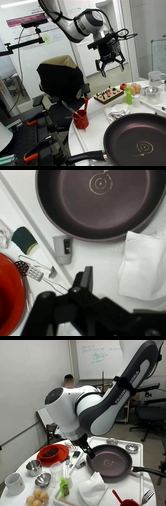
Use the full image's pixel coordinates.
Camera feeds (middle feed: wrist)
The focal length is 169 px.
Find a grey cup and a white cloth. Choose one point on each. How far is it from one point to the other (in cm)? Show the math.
Grey cup: pixel (62, 249), depth ~ 42.5 cm
White cloth: pixel (146, 268), depth ~ 36.0 cm
Gap across the image ~ 20.0 cm
Depth gap = 42.5 - 36.0 = 6.5 cm
Total distance = sqrt(gap across the image**2 + depth gap**2) = sqrt(20.0**2 + 6.5**2) = 21.0 cm
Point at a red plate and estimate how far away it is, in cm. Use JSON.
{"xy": [4, 273], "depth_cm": 49.2}
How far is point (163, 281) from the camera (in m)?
0.369
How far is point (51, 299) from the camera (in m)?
0.102
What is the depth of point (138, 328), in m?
0.076
